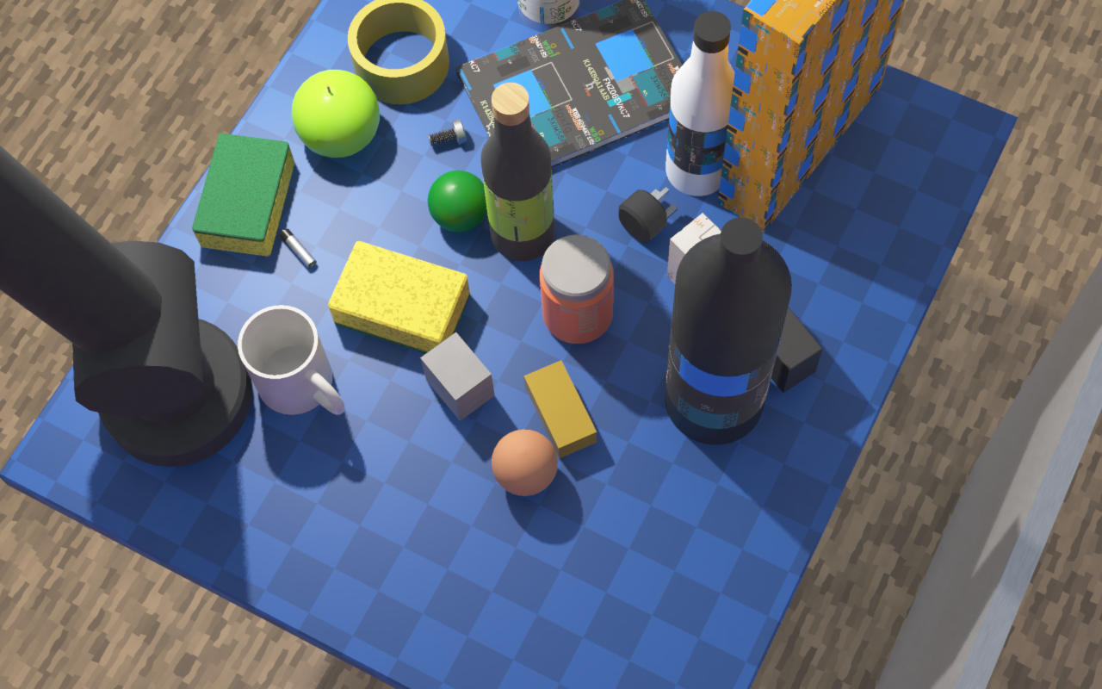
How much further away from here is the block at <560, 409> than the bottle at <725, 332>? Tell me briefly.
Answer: 0.20 meters, approximately.
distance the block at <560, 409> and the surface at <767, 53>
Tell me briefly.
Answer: They're about 0.36 meters apart.
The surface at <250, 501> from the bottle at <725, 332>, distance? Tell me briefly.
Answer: About 0.47 meters apart.
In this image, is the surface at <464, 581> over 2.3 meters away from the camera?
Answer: no
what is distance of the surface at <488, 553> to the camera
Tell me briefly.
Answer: Its depth is about 1.41 meters.
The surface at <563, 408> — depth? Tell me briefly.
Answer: 1.43 meters or so.
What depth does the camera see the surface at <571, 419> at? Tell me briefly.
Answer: It's about 1.43 meters away.
